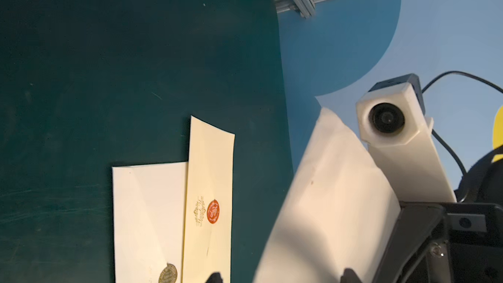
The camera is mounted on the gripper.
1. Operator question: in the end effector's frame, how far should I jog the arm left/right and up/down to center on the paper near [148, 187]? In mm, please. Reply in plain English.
The in-plane displacement from the gripper axis to the paper near [148, 187] amounts to 133 millimetres to the left and 69 millimetres down.
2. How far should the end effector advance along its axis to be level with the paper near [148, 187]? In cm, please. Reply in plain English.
Along the gripper's pointing direction, the paper near [148, 187] lies ahead of the fingertips by 13.3 centimetres.
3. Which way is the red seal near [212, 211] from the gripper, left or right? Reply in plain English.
With respect to the fingers, the red seal near [212, 211] is located on the left.
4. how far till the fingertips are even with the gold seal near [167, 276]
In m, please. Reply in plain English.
The forward offset of the gold seal near [167, 276] from the gripper's fingertips along the gripper's pointing direction is 0.105 metres.
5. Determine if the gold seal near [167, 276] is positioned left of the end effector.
yes
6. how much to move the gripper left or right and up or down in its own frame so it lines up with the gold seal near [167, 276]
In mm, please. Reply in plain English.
The in-plane displacement from the gripper axis to the gold seal near [167, 276] amounts to 121 millimetres to the left and 156 millimetres down.
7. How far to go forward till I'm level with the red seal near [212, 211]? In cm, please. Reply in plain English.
Only counting the approach direction, the red seal near [212, 211] is forward of the fingertip plane by 19.3 centimetres.
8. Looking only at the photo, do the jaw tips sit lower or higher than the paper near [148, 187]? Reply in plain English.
In the photo, the jaw tips appear lower than the paper near [148, 187].
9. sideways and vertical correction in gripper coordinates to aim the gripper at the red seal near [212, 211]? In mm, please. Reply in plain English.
The in-plane displacement from the gripper axis to the red seal near [212, 211] amounts to 96 millimetres to the left and 157 millimetres down.
